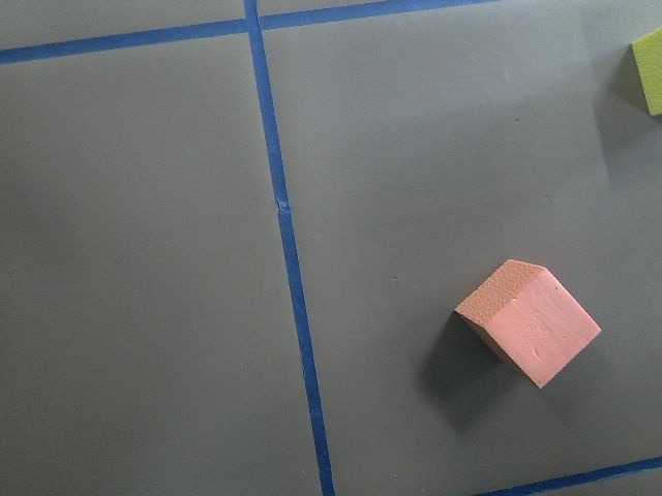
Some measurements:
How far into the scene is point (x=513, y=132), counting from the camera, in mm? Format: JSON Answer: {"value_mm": 372}
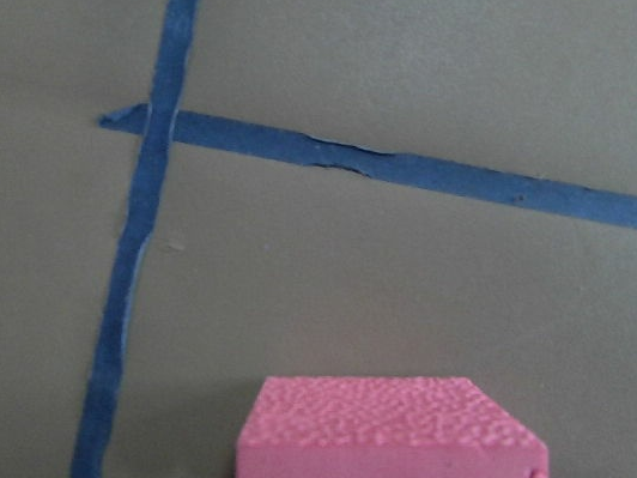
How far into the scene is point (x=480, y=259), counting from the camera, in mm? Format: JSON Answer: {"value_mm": 174}
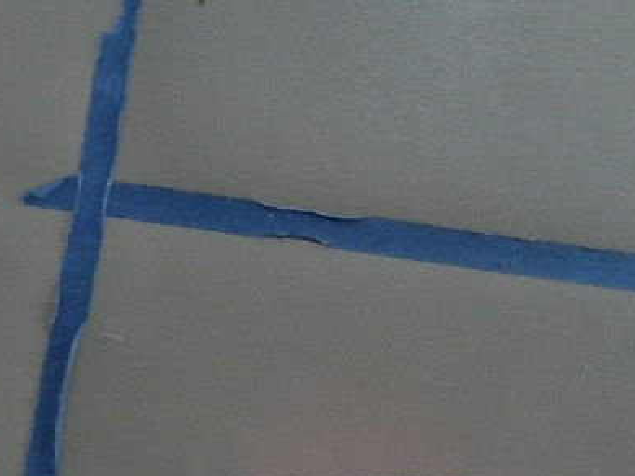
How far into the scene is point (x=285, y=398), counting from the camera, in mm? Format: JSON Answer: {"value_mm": 202}
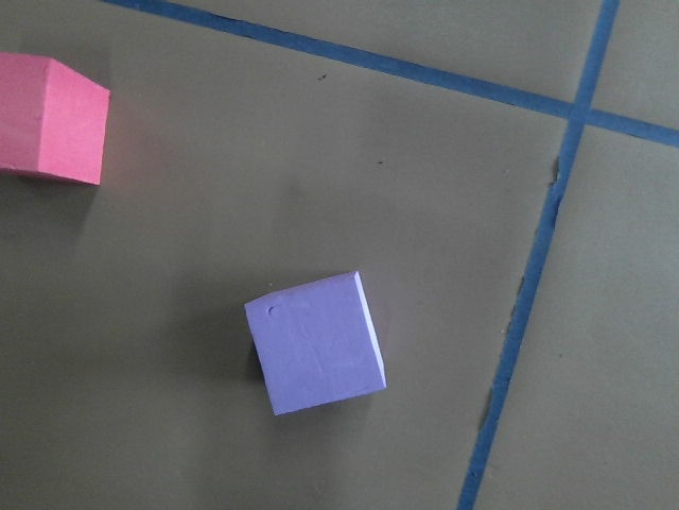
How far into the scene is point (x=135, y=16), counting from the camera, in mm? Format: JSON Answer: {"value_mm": 321}
